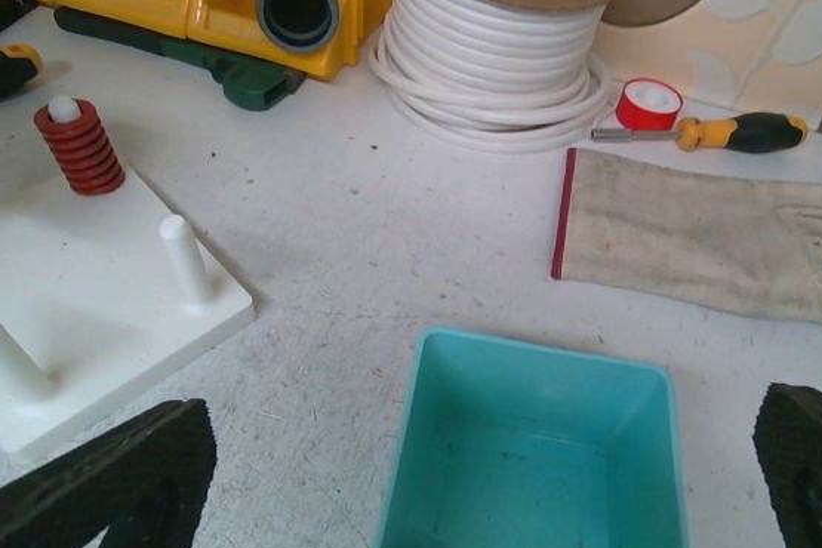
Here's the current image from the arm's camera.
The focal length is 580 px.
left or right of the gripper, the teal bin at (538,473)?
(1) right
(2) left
1
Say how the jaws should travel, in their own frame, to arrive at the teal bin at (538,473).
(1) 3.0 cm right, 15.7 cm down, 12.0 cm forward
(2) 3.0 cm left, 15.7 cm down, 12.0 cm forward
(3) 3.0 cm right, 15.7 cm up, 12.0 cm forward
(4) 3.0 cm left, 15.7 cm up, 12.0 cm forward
1
